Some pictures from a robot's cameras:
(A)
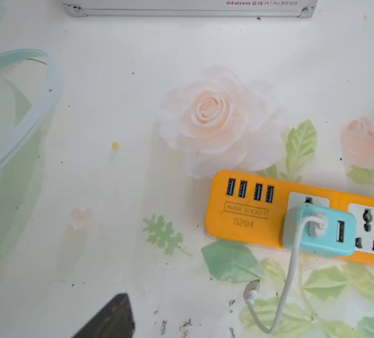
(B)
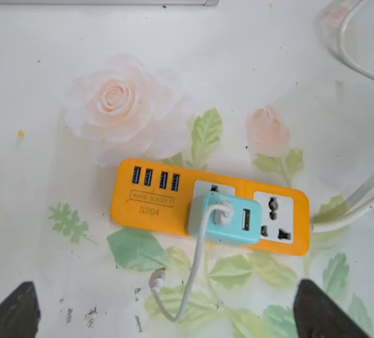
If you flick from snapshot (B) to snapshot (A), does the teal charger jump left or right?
right

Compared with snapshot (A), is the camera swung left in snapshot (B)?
no

